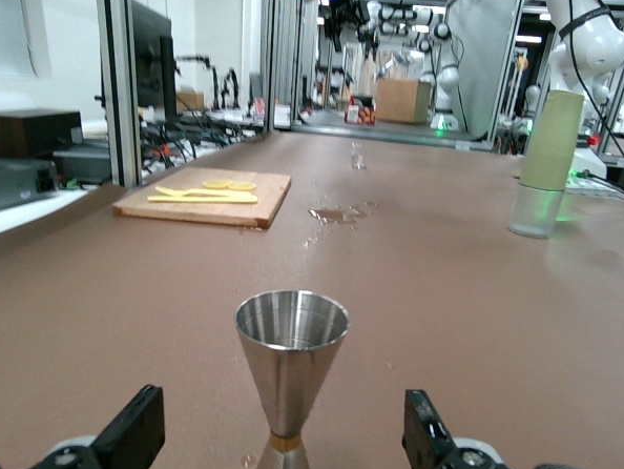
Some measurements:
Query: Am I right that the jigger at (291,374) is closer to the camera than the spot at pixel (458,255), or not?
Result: yes
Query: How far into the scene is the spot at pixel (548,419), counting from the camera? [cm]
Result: 28.5 cm
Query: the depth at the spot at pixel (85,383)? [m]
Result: 0.281 m
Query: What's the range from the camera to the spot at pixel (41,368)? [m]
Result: 0.291 m
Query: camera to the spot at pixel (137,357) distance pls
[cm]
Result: 31.2 cm
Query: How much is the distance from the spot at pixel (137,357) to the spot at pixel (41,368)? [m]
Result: 0.064 m
